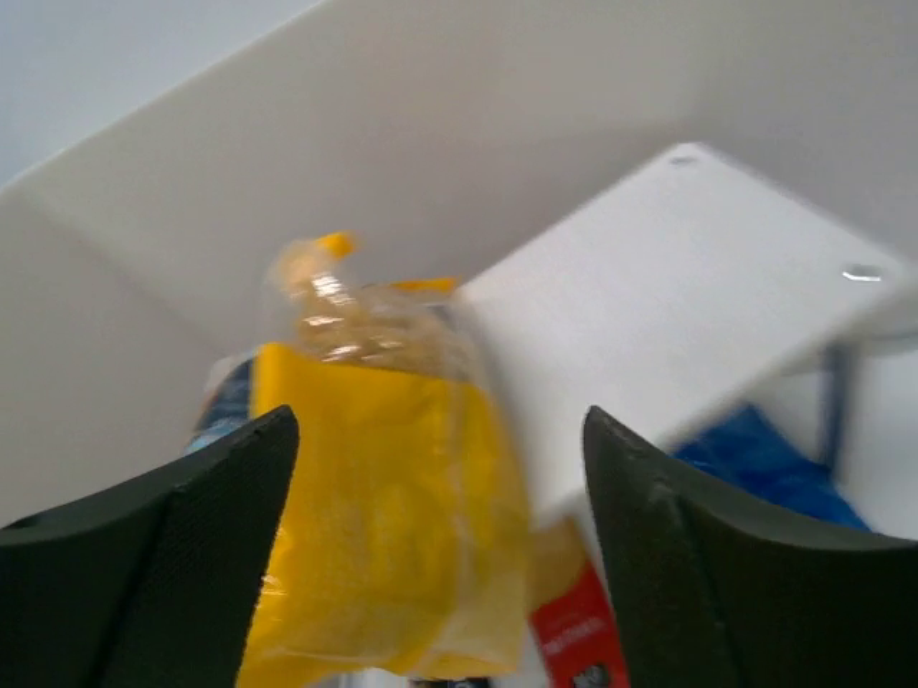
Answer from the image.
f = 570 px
distance gripper fingertips→the large yellow bag located at x=373, y=488 in m?
0.115
Work out how far the gripper fingertips are from the top board located at x=689, y=287. [m]
0.269
